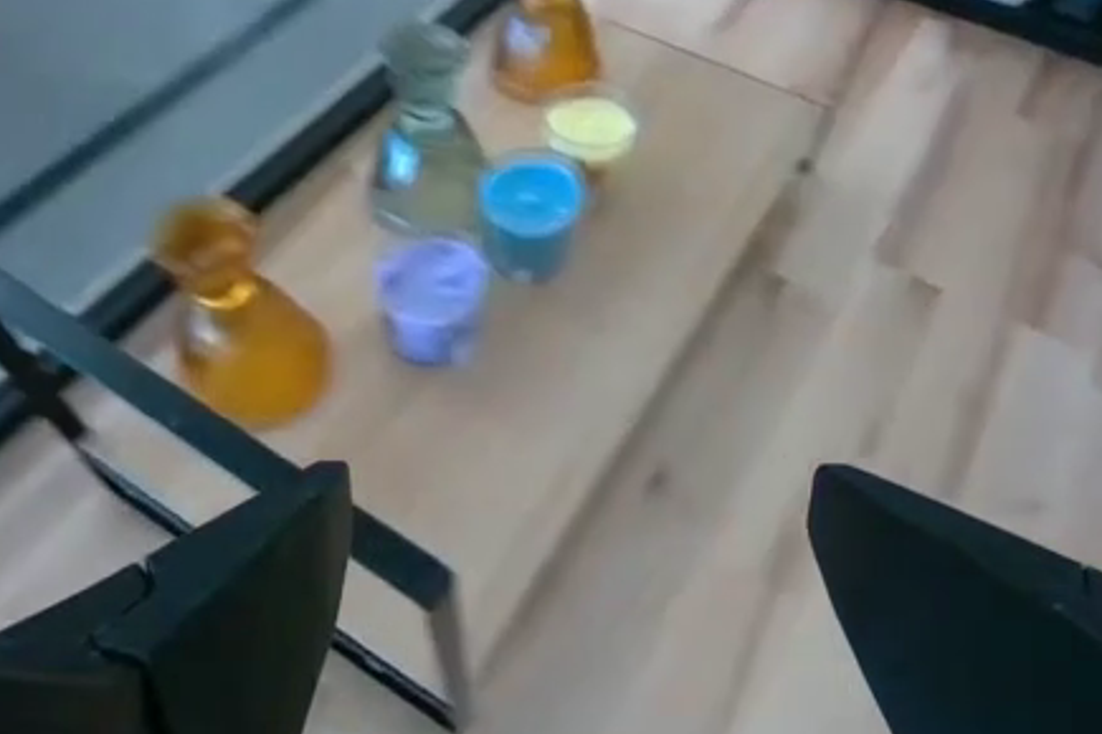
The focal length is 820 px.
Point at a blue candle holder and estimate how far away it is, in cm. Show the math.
Location: (535, 191)
Endpoints: (533, 153), (533, 282)
Size in the image = 282 − 153 = 129 px
Actual size ≈ 6.3 cm
Distance from the camera = focal length × actual size / size in the image = 820 × 6.3 / 129 = 40.0 cm
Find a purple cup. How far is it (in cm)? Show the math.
Location: (434, 272)
Endpoints: (433, 239), (433, 365)
Size in the image = 365 − 239 = 126 px
Actual size ≈ 5.7 cm
Distance from the camera = focal length × actual size / size in the image = 820 × 5.7 / 126 = 37.1 cm
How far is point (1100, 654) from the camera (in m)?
0.061
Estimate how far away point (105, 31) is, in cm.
196.2
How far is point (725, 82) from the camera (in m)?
0.502
